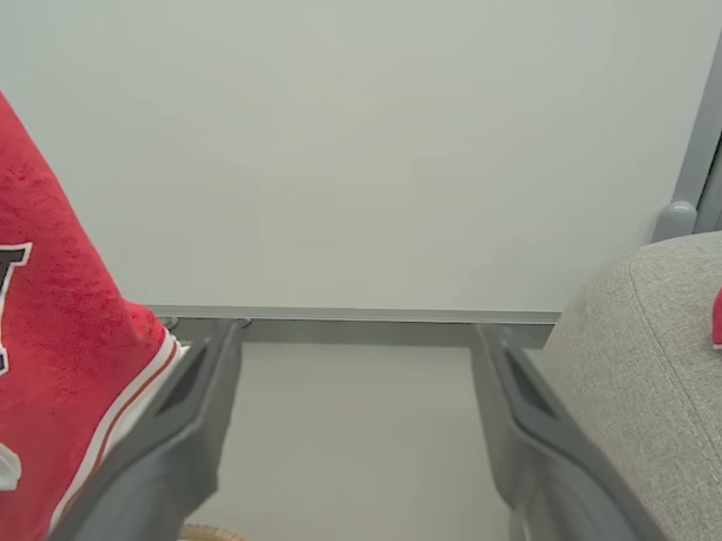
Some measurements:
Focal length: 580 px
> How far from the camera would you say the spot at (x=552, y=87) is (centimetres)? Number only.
60.8
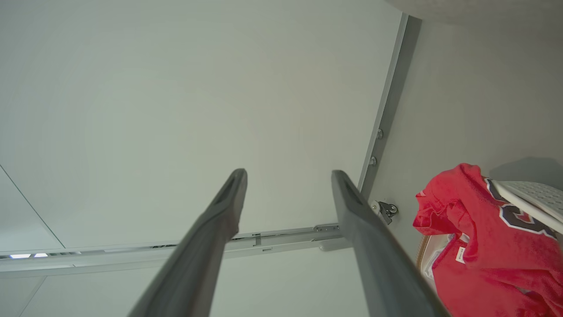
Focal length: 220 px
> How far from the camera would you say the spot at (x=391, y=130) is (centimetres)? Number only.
74.7
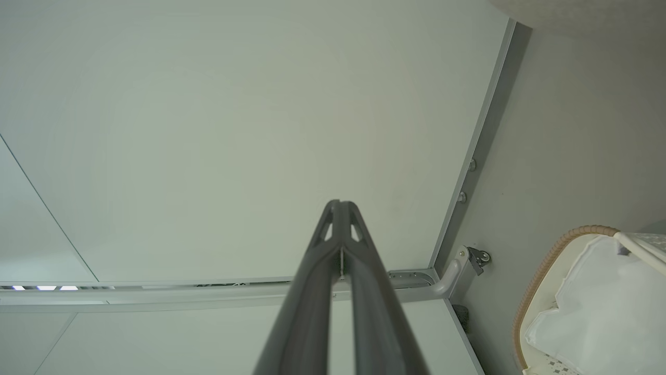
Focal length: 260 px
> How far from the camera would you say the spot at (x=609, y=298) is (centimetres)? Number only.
35.6
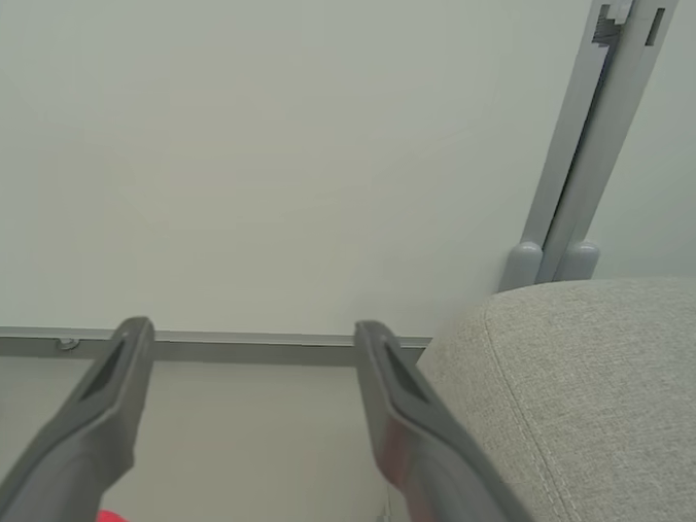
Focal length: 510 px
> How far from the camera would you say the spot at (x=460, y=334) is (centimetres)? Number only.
41.0
